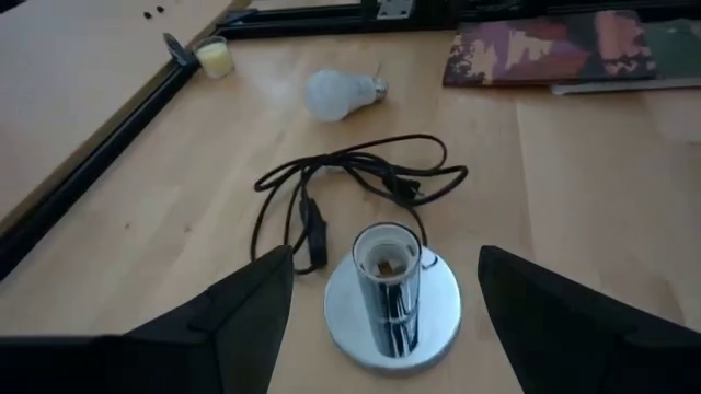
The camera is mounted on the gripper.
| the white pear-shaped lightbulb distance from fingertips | 12.2 in |
